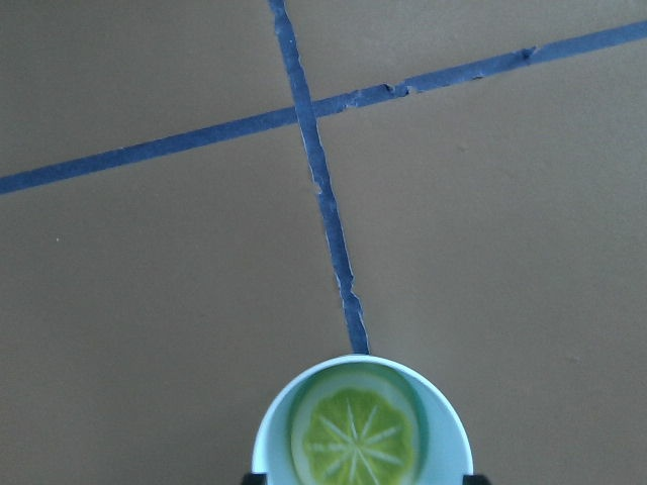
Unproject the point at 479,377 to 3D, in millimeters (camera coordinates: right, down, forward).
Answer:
(82, 72, 247)

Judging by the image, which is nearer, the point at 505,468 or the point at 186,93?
the point at 505,468

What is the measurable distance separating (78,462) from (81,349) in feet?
0.197

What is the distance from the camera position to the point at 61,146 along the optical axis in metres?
0.266

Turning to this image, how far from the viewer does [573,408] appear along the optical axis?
244mm

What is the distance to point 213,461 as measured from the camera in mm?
247

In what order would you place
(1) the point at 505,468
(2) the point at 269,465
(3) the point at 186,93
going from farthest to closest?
(3) the point at 186,93 > (1) the point at 505,468 > (2) the point at 269,465

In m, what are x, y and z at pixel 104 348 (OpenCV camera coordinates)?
(-0.120, 0.059, 0.255)

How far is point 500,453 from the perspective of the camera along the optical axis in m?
0.243

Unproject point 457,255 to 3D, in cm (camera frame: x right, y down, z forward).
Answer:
(7.2, 0.8, 25.3)

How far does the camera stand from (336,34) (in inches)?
10.49

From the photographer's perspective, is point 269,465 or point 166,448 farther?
point 166,448

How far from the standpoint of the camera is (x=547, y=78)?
0.852ft

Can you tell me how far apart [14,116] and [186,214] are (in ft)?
0.385

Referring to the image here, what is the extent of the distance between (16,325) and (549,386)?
290mm

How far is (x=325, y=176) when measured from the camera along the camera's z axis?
25.9cm

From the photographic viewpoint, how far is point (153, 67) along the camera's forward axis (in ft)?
0.881

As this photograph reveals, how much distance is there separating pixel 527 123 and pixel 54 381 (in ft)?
0.969

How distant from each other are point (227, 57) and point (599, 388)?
0.271 meters

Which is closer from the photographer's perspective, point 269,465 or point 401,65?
point 269,465

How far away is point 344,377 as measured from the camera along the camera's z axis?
0.783 ft

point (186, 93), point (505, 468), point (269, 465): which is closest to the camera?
point (269, 465)

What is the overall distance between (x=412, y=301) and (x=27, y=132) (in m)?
0.238
